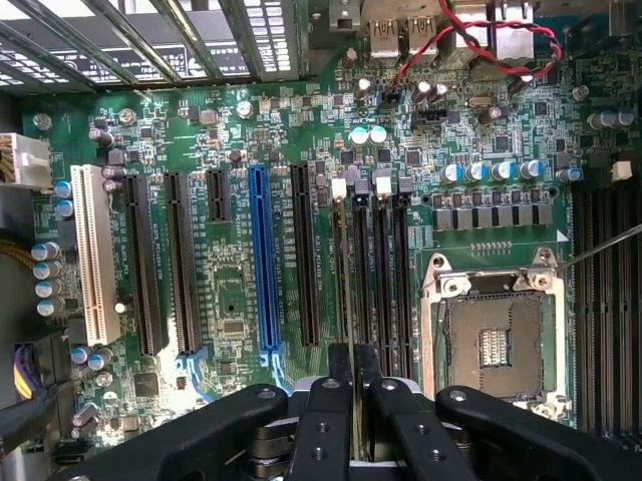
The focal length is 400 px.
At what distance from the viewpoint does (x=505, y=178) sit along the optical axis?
203mm

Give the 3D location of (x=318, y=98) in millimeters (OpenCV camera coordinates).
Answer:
(-1, -74, 199)

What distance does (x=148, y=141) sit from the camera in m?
0.198

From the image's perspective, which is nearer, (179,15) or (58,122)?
(179,15)

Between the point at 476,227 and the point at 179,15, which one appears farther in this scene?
the point at 476,227

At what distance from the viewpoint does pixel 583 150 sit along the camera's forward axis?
204 millimetres

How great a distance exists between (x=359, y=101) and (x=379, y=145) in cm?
2.4

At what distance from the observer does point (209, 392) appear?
20.7 cm

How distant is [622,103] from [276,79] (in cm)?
18.0

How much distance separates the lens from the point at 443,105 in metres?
0.200

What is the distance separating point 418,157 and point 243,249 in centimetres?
10.1

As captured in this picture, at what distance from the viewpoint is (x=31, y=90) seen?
0.622 feet

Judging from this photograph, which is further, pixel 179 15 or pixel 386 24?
pixel 386 24

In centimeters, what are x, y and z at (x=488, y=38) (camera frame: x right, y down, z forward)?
(7.4, -9.1, 17.3)

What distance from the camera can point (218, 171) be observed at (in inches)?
7.49

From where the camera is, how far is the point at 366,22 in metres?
0.180

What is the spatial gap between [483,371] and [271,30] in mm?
190

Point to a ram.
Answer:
(352, 402)
